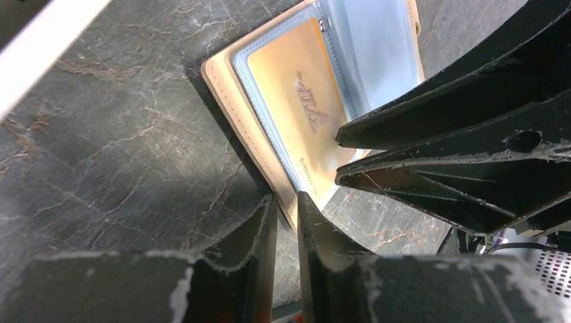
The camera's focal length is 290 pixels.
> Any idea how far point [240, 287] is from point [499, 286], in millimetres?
35 millimetres
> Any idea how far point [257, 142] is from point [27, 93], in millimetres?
79 millimetres
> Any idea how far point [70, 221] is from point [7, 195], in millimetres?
18 millimetres
